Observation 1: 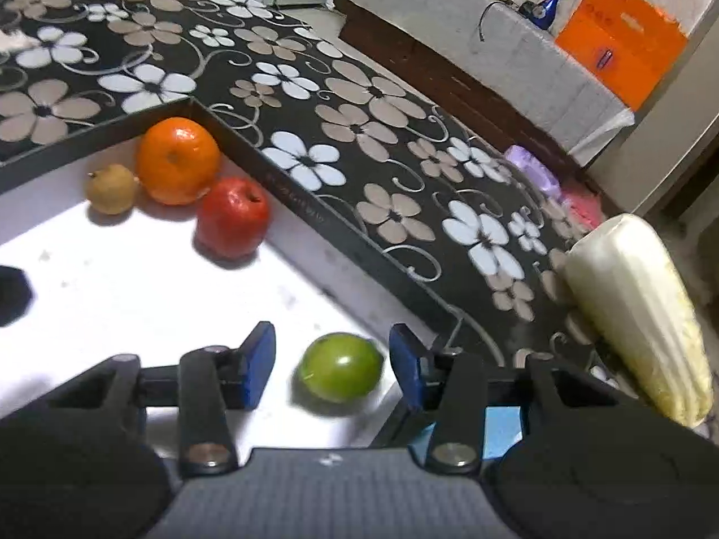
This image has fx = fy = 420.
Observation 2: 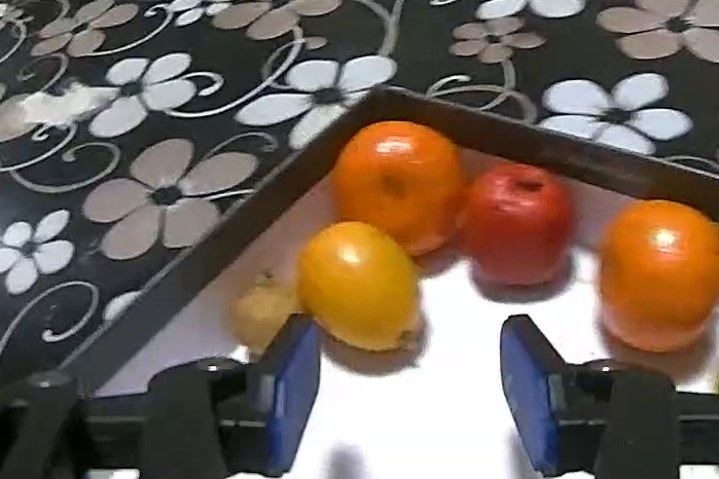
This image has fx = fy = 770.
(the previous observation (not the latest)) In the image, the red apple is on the left.
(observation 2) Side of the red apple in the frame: right.
